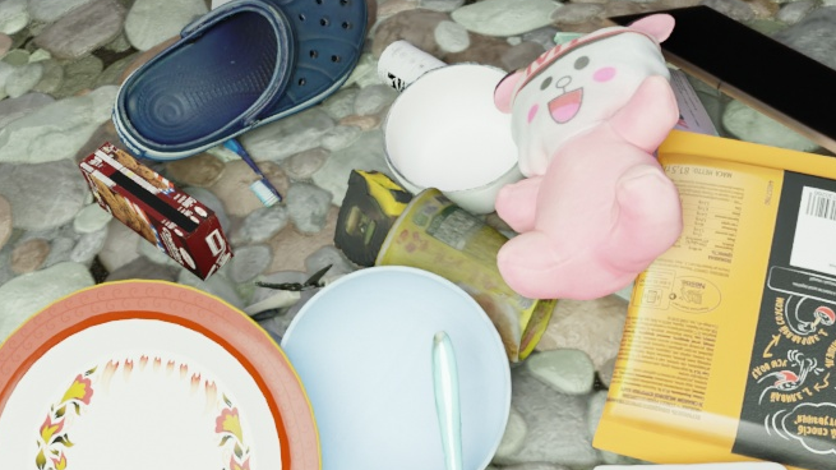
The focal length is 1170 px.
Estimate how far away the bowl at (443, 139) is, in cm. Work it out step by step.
Endpoints: (474, 63), (474, 213)
Actual size ~ 11.3 cm
Size in the image = 213 - 63 = 150 px
Distance from the camera = focal length * actual size / size in the image = 1170 * 11.3 / 150 = 88.1 cm
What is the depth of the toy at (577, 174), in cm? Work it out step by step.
Endpoints: (582, 35), (591, 299)
Actual size ~ 17.2 cm
Size in the image = sqrt((591 - 582)**2 + (299 - 35)**2) = 264 px
Distance from the camera = focal length * actual size / size in the image = 1170 * 17.2 / 264 = 76.2 cm
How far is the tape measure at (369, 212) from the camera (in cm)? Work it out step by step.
Endpoints: (388, 174), (342, 253)
Actual size ~ 6.7 cm
Size in the image = sqrt((388 - 342)**2 + (253 - 174)**2) = 91 px
Distance from the camera = focal length * actual size / size in the image = 1170 * 6.7 / 91 = 86.1 cm
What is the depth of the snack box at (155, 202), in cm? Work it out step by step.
Endpoints: (84, 157), (227, 260)
Actual size ~ 14.0 cm
Size in the image = sqrt((227 - 84)**2 + (260 - 157)**2) = 176 px
Distance from the camera = focal length * actual size / size in the image = 1170 * 14.0 / 176 = 93.1 cm
